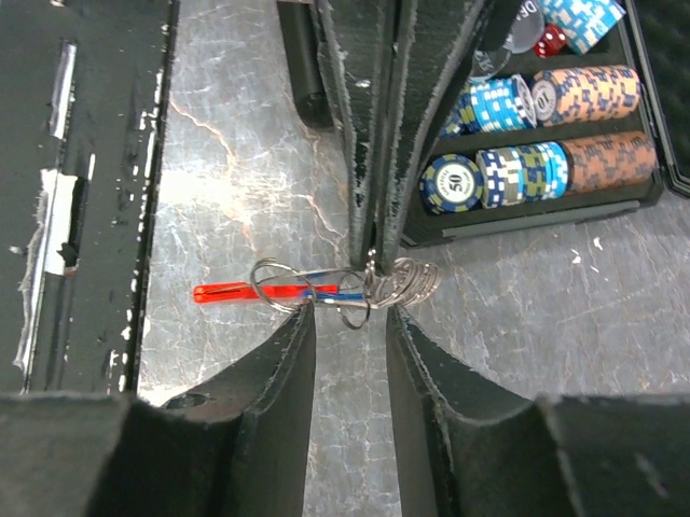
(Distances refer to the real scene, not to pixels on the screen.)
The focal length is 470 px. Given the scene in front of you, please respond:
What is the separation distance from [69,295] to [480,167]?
29.2cm

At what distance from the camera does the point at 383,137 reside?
4.39 inches

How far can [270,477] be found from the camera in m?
0.068

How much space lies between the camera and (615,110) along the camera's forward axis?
12.98 inches

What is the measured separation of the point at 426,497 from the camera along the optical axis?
68 mm

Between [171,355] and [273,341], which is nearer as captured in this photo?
[273,341]

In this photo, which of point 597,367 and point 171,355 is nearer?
point 171,355

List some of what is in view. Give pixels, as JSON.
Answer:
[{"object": "red flat strip", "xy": [236, 292]}, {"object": "keyring", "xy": [408, 282]}]

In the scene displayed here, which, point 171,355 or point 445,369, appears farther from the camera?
point 171,355

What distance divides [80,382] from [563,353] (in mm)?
354

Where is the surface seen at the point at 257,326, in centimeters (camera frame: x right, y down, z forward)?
(-6.3, 4.9, 33.4)

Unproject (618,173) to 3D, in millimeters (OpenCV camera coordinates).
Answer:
(190, -59, 318)

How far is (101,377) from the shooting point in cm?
31.5

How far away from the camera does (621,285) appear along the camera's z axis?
1.245ft

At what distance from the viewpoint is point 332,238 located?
350 mm

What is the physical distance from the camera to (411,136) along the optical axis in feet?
0.360

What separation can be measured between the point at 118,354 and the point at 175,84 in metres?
0.199

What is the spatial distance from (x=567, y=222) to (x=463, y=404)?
346 mm
